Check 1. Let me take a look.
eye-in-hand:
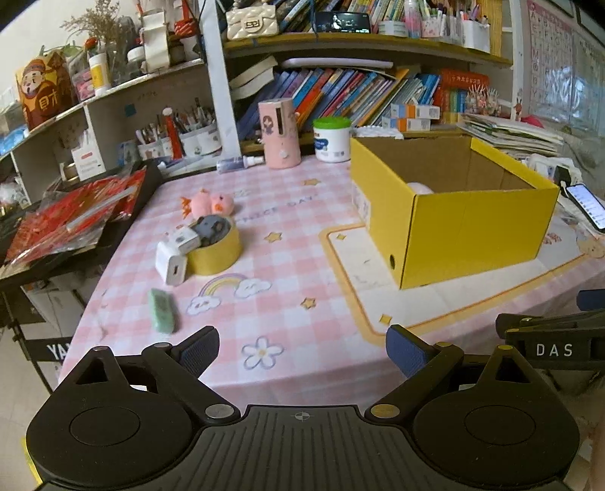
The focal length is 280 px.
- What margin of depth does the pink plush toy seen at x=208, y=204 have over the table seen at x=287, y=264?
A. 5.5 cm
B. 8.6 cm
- B
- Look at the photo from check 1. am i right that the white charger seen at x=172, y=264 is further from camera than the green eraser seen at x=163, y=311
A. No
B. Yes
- B
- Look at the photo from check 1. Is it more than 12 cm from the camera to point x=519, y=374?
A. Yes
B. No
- B
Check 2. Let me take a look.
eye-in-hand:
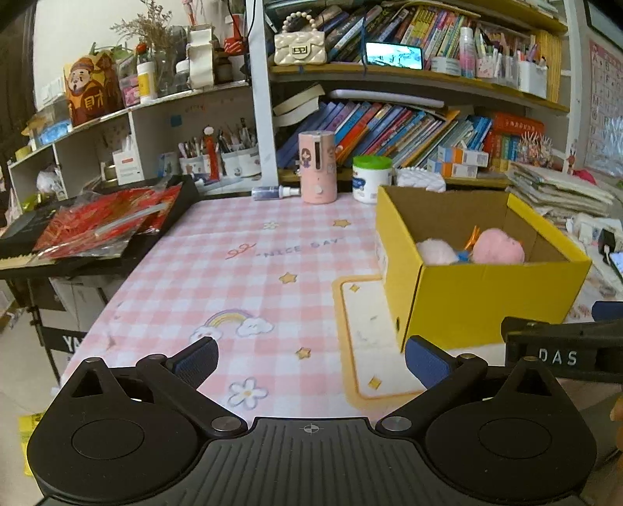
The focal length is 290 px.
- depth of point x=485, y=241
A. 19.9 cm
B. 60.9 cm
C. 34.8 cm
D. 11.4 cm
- C
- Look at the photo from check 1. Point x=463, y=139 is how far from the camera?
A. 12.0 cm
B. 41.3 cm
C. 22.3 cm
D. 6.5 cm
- B
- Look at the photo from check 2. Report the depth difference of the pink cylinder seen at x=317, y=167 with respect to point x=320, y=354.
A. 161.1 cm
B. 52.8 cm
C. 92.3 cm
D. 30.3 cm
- D
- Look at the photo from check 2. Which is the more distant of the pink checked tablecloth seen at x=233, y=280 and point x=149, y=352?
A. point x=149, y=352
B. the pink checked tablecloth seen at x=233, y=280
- B
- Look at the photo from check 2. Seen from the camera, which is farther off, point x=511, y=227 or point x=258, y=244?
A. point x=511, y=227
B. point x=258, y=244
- B
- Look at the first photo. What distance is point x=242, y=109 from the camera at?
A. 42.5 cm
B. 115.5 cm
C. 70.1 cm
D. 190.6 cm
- C
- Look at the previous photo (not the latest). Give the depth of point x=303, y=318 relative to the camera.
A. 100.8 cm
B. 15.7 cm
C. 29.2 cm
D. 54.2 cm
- C
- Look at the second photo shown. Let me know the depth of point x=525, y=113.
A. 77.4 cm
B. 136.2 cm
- A
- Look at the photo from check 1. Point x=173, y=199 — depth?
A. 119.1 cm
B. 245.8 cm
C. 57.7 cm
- C
